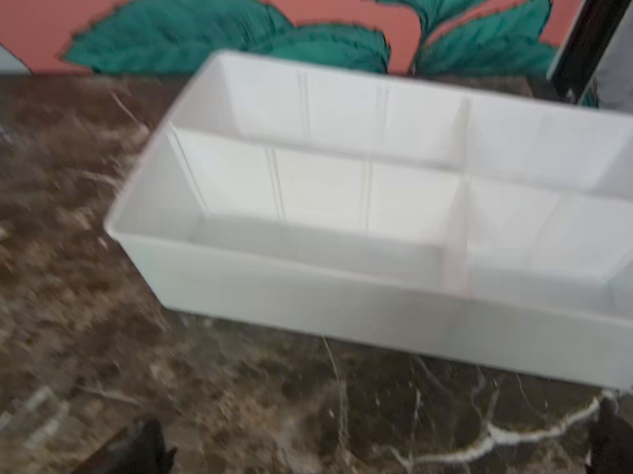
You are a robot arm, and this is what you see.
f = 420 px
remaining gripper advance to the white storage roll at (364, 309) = 5 inches
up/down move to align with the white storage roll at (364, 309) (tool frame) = 3 inches down
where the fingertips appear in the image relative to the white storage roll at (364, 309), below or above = below
